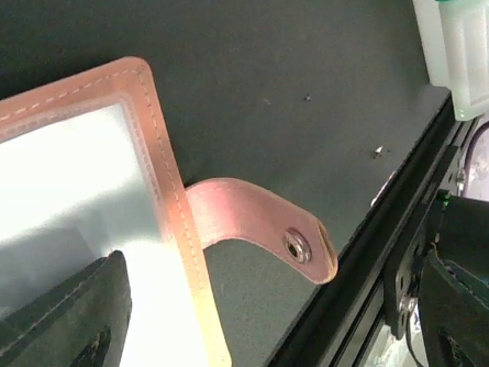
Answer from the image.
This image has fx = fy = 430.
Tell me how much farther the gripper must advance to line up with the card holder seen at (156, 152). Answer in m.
About 0.025 meters
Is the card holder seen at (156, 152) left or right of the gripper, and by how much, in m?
0.031 meters left
